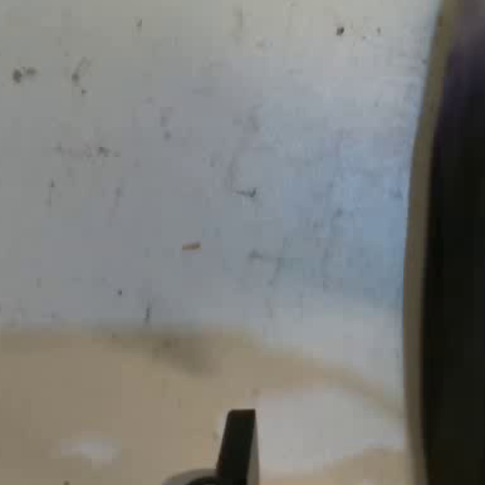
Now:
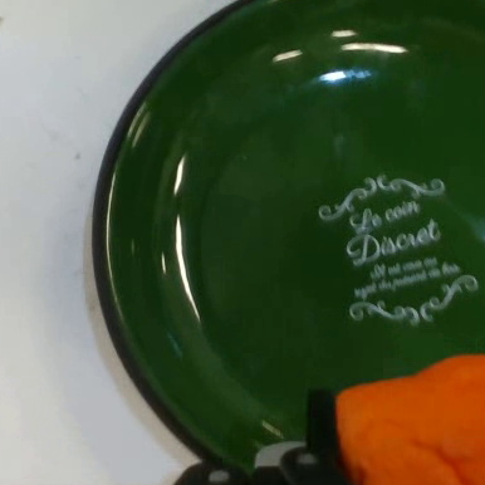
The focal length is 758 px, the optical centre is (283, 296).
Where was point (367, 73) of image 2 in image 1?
out of view
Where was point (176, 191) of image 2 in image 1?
out of view
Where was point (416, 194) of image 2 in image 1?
out of view
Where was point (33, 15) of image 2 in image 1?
out of view
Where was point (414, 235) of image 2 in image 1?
out of view
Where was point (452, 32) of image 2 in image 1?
out of view
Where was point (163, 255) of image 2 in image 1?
out of view
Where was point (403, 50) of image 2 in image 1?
out of view
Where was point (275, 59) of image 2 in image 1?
out of view
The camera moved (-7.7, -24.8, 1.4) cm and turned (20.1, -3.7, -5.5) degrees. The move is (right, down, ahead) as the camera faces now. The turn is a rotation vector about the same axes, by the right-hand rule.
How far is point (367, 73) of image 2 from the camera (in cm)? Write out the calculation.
In image 1: out of view, so can't triangulate
Depth by eye: about 32.8 cm
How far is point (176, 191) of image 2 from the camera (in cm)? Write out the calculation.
In image 1: out of view, so can't triangulate
Depth by eye: about 30.8 cm
